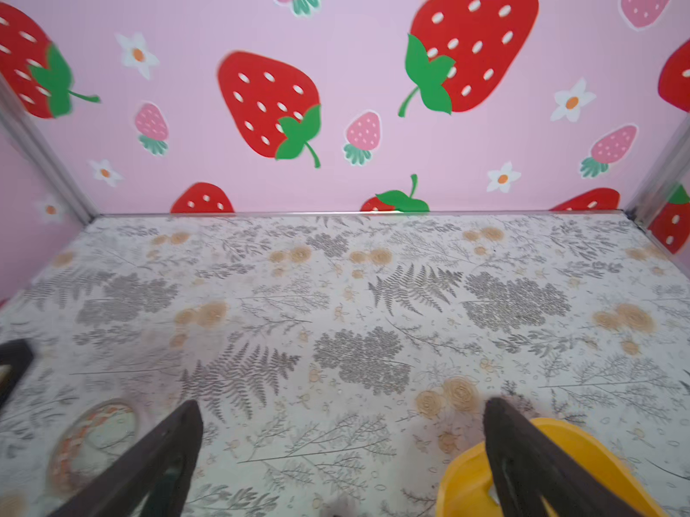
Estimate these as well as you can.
Prompt: Need the closer of point (663, 366) and point (453, 151) to the camera.
(A) point (663, 366)
(B) point (453, 151)
Response: A

Prompt: Estimate depth: point (519, 388).
(A) 35.3 centimeters
(B) 22.6 centimeters
(C) 14.4 centimeters
Response: A

Prompt: I need the actual distance from point (272, 342) to point (453, 151), not the on-screen one.
(A) 121.4 centimeters
(B) 27.3 centimeters
(C) 73.8 centimeters
(D) 44.9 centimeters
Response: D

Prompt: Depth estimate for point (358, 241), please.
(A) 26.2 centimeters
(B) 115.0 centimeters
(C) 54.9 centimeters
Response: C

Prompt: Compute the depth of point (51, 354) in camera coordinates.
(A) 309.7 centimeters
(B) 41.9 centimeters
(C) 159.0 centimeters
(D) 81.6 centimeters
Response: B

Prompt: Which of the two, point (590, 164) or point (272, 342), is further from the camera?
(A) point (590, 164)
(B) point (272, 342)
Response: A

Prompt: Could you tell me how far apart point (358, 241) and point (590, 164) really are?
(A) 45.6 centimeters
(B) 91.8 centimeters
Response: A

